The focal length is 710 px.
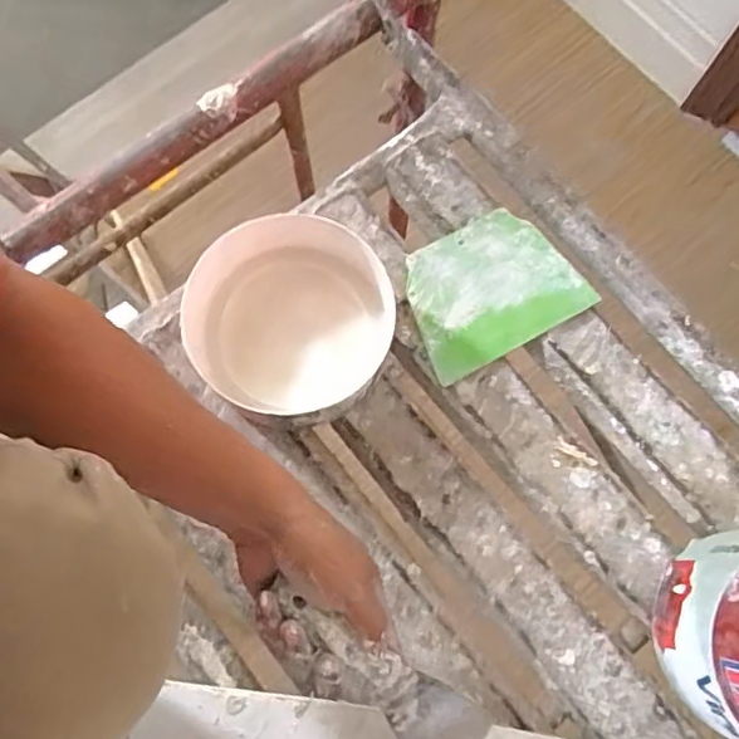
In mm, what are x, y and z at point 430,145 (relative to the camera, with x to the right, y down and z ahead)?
(60, -221, 695)

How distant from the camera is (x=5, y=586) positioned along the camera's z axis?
0.238 metres

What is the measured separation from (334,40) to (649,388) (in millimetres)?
467

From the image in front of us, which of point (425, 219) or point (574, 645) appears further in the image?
point (425, 219)

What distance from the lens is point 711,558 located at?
1.786 ft

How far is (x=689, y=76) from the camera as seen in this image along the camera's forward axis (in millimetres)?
2315

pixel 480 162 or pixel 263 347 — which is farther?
pixel 480 162

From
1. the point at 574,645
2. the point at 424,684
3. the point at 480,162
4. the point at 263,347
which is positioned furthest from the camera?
the point at 480,162

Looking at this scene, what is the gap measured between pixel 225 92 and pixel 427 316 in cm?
30.5

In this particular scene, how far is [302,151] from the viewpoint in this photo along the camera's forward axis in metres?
0.875

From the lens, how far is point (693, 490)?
24.48 inches

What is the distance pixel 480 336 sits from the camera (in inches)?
25.20

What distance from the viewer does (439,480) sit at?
63.0cm

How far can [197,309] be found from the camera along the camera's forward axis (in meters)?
0.619

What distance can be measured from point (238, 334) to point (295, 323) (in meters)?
0.054

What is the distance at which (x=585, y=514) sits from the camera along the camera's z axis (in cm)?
62.3

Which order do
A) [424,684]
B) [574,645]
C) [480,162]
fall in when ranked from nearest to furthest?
[424,684] → [574,645] → [480,162]

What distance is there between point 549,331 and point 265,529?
0.333m

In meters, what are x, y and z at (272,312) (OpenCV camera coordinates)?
(-0.090, -0.053, 0.652)

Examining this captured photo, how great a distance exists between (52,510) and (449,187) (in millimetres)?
521

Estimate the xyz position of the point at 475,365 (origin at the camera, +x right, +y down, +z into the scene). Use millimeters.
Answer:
(96, -4, 638)

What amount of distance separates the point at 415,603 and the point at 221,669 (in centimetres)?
16.8

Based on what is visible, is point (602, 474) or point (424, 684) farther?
point (602, 474)
